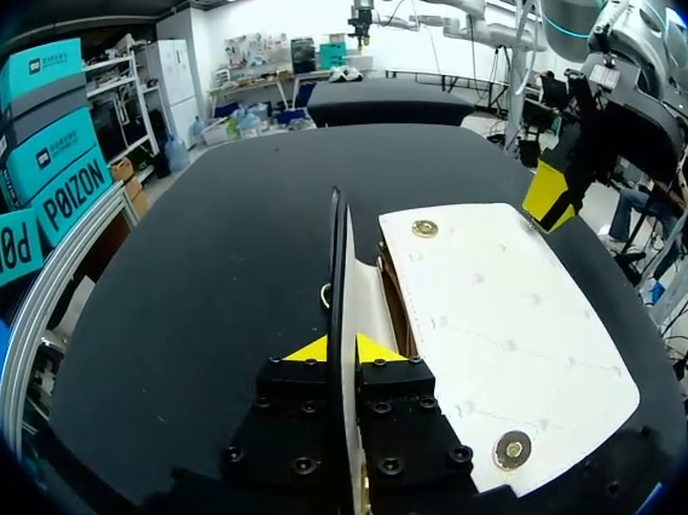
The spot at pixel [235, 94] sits 3.3 metres from the camera.
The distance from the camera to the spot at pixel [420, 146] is 0.5 metres.
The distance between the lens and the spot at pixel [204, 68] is 2.9 metres.
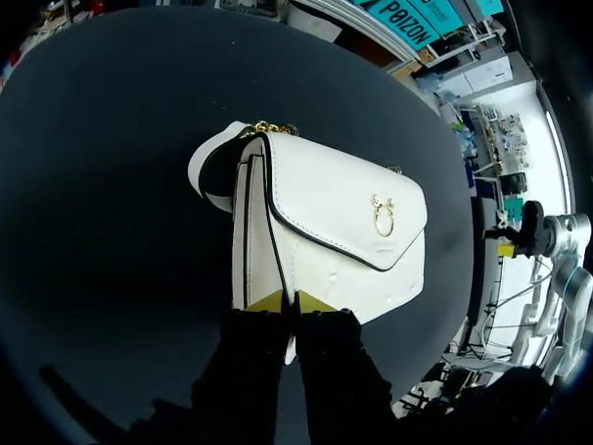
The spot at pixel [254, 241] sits 0.1 metres from the camera.
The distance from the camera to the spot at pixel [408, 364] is 0.3 metres.
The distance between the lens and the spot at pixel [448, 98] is 2.5 metres.
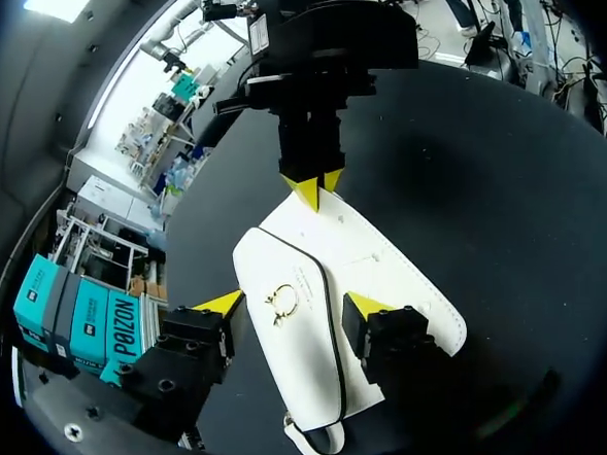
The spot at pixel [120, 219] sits 2.6 metres from the camera.
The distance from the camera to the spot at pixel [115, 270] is 2.2 metres.
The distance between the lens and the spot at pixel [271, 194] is 0.3 metres.
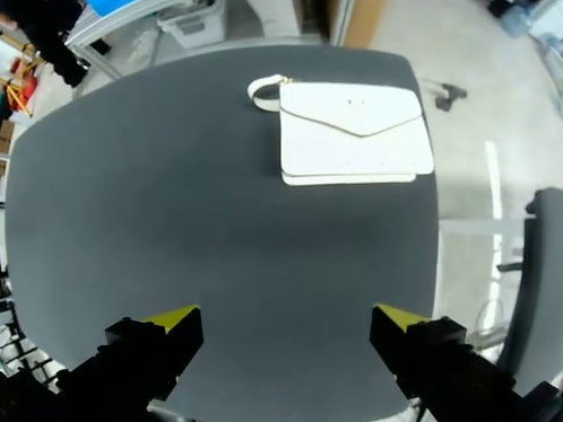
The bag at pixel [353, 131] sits 0.3 metres from the camera.
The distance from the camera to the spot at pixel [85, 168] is 0.4 metres.
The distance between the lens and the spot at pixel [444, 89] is 1.0 metres.
